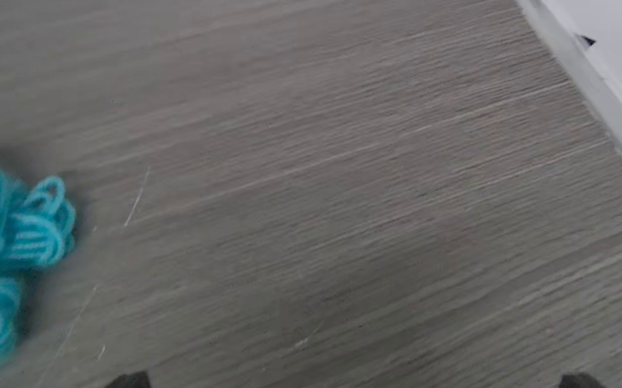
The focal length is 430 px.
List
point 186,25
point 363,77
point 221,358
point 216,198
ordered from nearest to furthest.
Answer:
1. point 221,358
2. point 216,198
3. point 363,77
4. point 186,25

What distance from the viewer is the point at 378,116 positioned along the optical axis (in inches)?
9.10

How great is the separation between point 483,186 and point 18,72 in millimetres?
260

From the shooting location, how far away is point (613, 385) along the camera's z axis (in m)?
0.176

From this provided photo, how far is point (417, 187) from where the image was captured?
0.699ft

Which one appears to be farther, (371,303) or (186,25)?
(186,25)

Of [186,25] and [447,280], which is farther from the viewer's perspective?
[186,25]

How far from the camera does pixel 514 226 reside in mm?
204

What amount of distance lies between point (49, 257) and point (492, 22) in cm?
26.9

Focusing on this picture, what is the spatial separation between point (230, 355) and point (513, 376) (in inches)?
4.65

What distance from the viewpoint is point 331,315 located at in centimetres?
19.1

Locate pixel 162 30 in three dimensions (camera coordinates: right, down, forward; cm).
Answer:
(-8.8, -9.3, 26.6)

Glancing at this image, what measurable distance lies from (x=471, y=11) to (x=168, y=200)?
21.2 centimetres

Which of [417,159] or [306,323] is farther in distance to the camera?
[417,159]

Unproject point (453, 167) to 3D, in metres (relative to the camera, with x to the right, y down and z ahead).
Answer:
(0.075, -0.013, 0.217)

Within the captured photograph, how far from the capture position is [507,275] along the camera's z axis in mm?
194

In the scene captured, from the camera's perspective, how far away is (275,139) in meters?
0.230

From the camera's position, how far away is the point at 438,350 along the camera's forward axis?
184mm

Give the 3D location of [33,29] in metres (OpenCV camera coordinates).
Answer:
(-0.162, -0.093, 0.270)

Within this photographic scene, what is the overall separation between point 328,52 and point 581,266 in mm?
173

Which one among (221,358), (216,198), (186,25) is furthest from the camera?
(186,25)

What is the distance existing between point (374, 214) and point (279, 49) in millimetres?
113

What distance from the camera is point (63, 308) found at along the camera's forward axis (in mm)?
201
